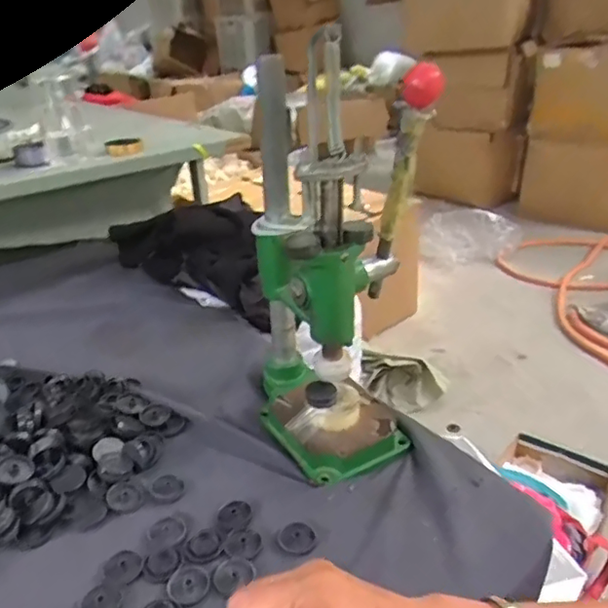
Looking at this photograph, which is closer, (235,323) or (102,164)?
(235,323)

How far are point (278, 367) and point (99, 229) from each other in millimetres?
609

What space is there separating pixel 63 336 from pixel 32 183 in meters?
0.29

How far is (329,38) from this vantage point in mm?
461

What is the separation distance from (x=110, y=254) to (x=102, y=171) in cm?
15.4

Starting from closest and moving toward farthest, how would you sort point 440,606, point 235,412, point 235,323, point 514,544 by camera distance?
point 440,606 < point 514,544 < point 235,412 < point 235,323

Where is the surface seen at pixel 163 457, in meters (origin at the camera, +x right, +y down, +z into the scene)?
(-0.148, 0.161, 0.616)

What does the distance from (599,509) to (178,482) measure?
2.833 ft

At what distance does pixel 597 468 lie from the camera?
3.787ft

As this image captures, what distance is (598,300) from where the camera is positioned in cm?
198.0

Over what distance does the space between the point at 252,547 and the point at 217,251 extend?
56.6 centimetres

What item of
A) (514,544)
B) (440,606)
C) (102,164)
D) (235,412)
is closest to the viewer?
(440,606)

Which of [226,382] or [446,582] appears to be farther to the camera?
[226,382]

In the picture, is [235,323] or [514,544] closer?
[514,544]

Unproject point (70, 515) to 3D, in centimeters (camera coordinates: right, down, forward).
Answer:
(-21.6, 19.6, 54.4)

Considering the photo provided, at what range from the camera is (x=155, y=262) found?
102.0cm

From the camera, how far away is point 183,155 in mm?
1107

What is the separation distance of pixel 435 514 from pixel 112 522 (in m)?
0.30

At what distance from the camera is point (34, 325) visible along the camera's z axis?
37.61 inches

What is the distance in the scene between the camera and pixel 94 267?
1.07 metres

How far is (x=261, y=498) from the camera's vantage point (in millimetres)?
562

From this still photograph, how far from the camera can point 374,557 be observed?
50.9 centimetres

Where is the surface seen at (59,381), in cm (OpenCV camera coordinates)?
(-28.5, 9.1, 68.6)
